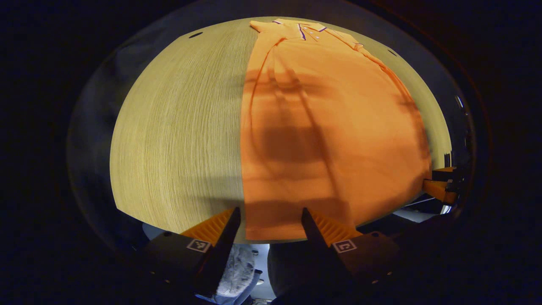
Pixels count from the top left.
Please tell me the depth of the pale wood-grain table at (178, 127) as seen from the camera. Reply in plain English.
About 162 millimetres from the camera.
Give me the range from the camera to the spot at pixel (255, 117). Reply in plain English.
Approximately 160 millimetres.
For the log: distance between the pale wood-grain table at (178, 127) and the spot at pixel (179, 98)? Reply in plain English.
About 63 millimetres, straight-line.
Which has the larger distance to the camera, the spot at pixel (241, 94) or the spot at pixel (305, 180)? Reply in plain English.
The spot at pixel (241, 94) lies farther out.
